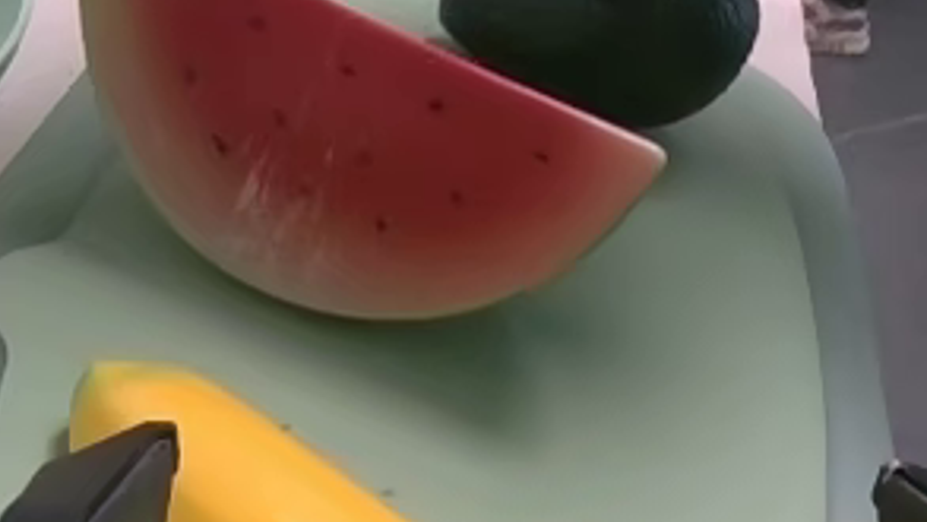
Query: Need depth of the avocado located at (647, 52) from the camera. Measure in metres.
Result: 0.335 metres
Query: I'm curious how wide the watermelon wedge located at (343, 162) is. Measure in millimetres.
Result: 63 millimetres
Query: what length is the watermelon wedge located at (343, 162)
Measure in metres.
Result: 0.116 metres
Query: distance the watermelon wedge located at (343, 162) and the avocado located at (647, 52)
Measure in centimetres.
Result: 11.5 centimetres
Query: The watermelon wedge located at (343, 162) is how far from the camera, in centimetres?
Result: 26.3 centimetres
